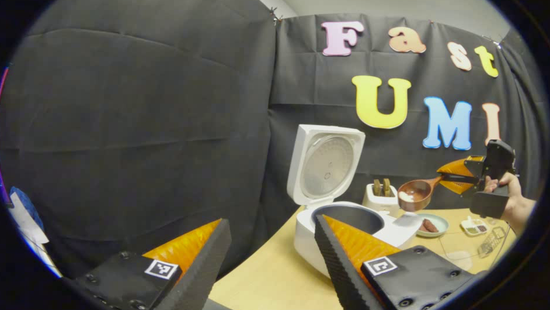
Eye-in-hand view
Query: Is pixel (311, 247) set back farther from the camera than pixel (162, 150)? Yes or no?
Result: no
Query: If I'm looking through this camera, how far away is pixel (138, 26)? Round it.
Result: Somewhere near 36 cm.
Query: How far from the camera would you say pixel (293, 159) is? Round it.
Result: Roughly 50 cm.
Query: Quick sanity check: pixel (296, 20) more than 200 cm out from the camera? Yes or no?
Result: no
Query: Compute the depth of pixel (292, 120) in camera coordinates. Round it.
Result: It's 112 cm away.
